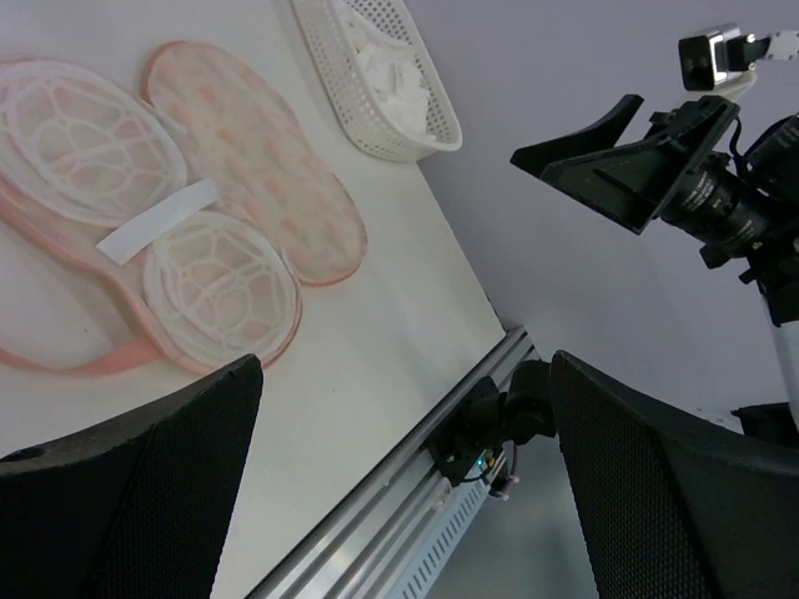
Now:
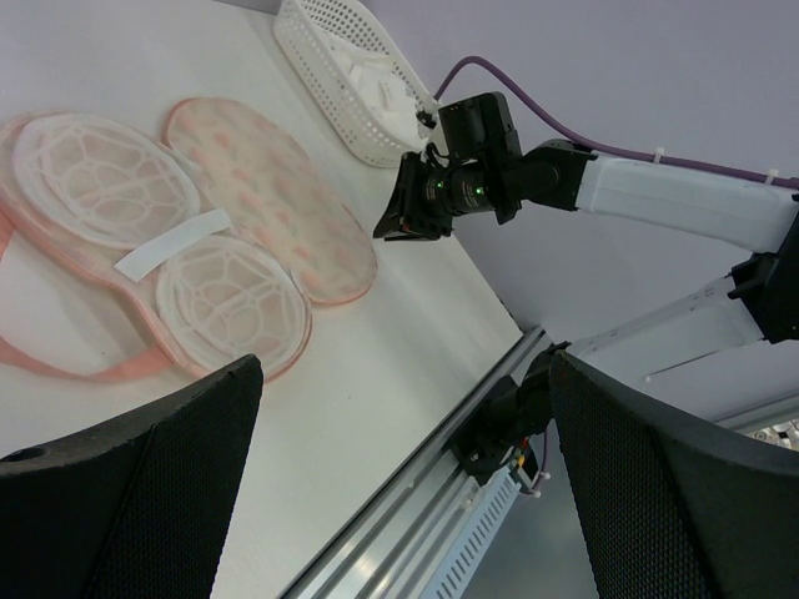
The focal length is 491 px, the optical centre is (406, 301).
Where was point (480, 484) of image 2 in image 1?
[452, 486]
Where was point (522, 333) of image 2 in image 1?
[505, 333]
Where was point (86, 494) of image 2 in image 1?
on the gripper
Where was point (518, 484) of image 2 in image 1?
[488, 487]
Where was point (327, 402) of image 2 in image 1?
[310, 395]
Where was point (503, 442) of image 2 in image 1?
[479, 445]
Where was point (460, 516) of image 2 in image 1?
[431, 516]
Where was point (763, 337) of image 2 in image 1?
moved
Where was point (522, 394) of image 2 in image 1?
[503, 397]
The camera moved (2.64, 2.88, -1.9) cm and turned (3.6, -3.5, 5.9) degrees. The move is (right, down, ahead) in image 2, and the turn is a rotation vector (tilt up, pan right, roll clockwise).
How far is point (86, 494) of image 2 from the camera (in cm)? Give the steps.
Match in image 1: it moves with the camera, so can't triangulate
Estimated depth ≈ 6.9 cm
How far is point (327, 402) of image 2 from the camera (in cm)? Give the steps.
Match in image 1: (310, 395)
Lens distortion: small
Corrected for the turn = (310, 395) rotated by (-3.6, 3.5, -5.9) degrees = (351, 434)
Parallax in y = 434 - 402 = 32 px
Pixels from centre = 434 - 301 = 133 px
Depth = (focal length × move down - pixels from centre × move ahead) / parallax = (491 × 2.88 - 133 × (-1.9)) / 32 = (1414.08 - (-252.7)) / 32 = 1666.78 / 32 = 52.1 cm
